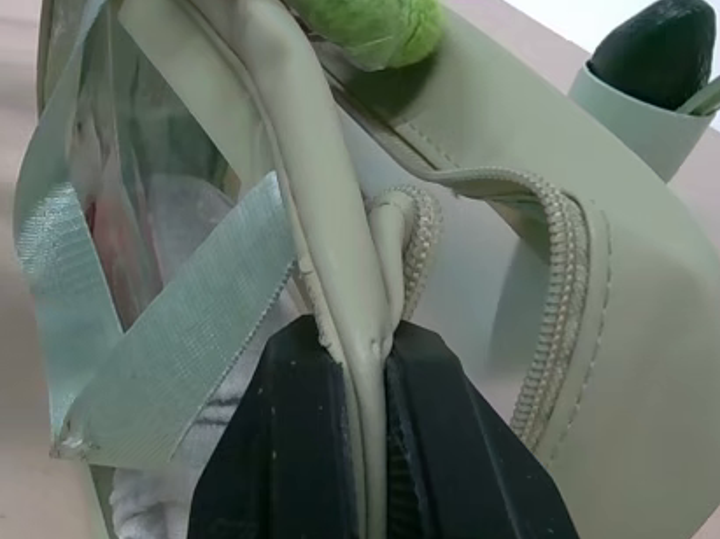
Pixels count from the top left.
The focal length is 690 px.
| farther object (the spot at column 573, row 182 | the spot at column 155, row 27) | spot at column 155, row 27 |
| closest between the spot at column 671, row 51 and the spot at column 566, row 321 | spot at column 566, row 321 |
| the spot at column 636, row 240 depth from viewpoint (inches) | 4 |
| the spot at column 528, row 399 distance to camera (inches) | 4 |
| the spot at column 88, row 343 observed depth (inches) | 6 |
